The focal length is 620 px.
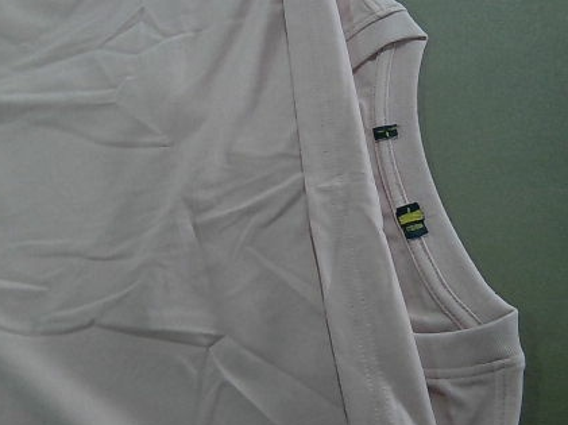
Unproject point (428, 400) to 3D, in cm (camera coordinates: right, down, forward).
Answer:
(6.5, 8.4, 28.0)

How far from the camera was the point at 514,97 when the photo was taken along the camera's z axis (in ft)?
1.020

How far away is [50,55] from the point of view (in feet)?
1.312

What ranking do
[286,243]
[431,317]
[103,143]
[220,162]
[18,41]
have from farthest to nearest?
[18,41] > [103,143] > [220,162] > [286,243] > [431,317]

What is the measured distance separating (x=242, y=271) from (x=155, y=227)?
0.057 metres

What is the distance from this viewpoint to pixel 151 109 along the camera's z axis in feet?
1.206

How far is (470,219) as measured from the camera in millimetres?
300

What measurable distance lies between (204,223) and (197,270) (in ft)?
0.084

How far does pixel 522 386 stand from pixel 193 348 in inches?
6.20

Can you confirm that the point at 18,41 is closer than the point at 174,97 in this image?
No

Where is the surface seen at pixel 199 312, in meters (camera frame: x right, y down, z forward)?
(-0.043, 0.051, 0.322)

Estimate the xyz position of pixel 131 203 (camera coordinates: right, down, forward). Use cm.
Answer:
(-8.5, -0.5, 35.2)

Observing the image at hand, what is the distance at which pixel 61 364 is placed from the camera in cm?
33.4

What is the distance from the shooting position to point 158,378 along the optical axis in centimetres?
31.8

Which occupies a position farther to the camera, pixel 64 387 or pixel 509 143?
pixel 64 387

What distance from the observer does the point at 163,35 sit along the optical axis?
0.381m

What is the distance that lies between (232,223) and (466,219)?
120 millimetres

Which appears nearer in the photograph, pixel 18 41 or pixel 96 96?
pixel 96 96

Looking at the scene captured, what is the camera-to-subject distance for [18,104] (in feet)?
1.296

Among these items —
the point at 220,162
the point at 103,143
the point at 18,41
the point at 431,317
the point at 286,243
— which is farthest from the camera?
the point at 18,41

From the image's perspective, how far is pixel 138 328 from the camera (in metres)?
0.328

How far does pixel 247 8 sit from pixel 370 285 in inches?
7.26
